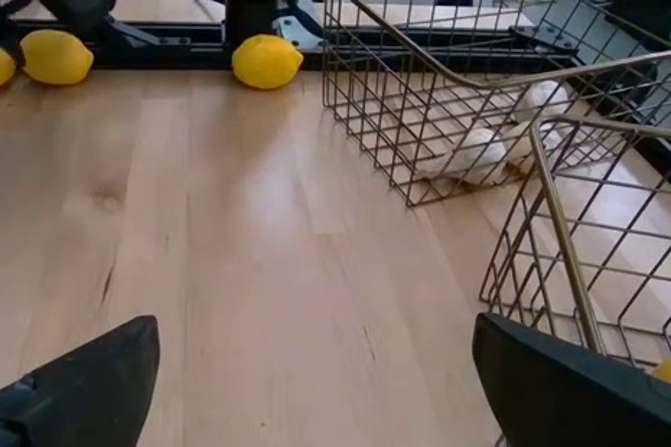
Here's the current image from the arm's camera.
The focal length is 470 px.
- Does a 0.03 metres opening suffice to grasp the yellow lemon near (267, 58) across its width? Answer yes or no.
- no
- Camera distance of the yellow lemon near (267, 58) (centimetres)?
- 46.6 centimetres
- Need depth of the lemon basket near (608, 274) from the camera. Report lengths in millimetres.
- 343 millimetres
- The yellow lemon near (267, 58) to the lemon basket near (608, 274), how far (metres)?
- 0.352 metres
